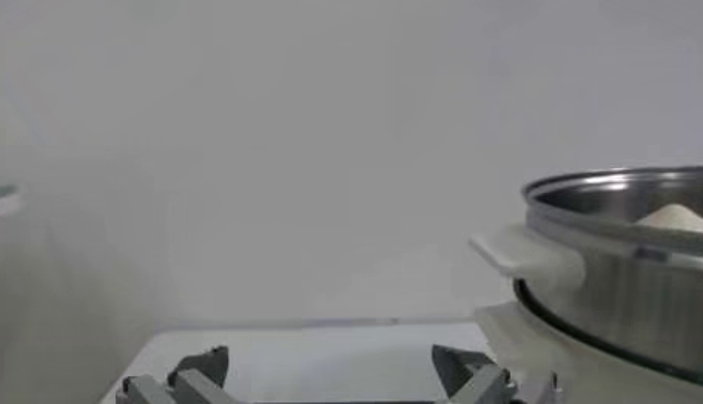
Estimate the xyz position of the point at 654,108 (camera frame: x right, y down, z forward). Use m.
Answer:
(0.369, -0.113, 0.662)

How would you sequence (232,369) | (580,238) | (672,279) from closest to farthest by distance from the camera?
(672,279), (580,238), (232,369)

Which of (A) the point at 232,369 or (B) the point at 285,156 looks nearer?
(A) the point at 232,369

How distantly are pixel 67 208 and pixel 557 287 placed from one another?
2.013 feet

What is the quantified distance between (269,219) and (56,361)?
382mm

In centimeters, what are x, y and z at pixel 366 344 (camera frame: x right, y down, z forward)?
(1.7, 17.8, 62.5)

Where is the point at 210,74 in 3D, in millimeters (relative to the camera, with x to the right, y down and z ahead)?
(-178, -158, 632)

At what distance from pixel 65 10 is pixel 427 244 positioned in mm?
546

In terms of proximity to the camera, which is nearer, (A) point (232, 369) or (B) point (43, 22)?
(A) point (232, 369)

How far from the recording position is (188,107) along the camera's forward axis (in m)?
0.637

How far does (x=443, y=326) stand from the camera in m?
0.673

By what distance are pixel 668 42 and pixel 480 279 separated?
36.0 centimetres

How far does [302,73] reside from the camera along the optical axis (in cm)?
63.6

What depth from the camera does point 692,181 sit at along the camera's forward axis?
0.459m

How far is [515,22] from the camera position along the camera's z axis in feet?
2.089

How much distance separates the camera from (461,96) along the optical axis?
648 mm

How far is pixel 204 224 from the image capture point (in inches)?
26.07

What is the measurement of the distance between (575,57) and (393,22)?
8.81 inches

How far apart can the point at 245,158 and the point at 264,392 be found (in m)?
0.293

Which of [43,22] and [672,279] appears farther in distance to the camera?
[43,22]

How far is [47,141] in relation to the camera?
63.6cm

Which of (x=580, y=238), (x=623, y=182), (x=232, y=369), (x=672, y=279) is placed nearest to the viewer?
(x=672, y=279)

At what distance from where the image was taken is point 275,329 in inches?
26.65
